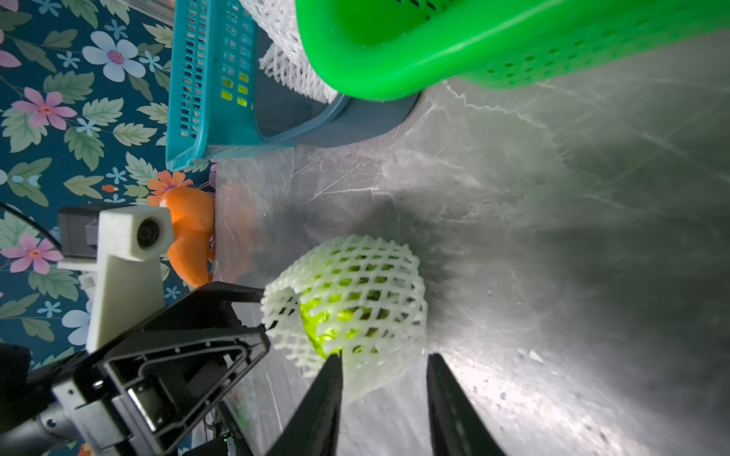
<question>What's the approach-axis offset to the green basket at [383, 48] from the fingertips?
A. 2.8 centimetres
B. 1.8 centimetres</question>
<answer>A. 2.8 centimetres</answer>
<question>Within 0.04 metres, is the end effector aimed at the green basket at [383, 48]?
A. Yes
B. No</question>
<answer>B. No</answer>
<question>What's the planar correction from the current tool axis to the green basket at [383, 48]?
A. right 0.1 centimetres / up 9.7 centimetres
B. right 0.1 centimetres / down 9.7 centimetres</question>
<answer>A. right 0.1 centimetres / up 9.7 centimetres</answer>
